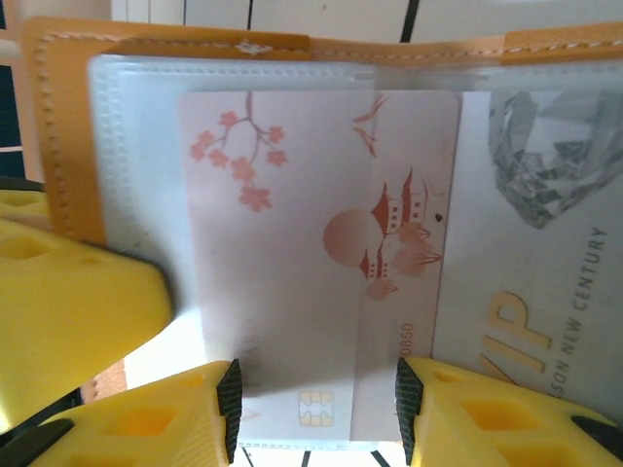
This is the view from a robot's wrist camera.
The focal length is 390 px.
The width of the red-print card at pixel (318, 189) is 5.3 cm.
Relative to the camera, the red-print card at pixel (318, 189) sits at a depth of 7.7 cm.
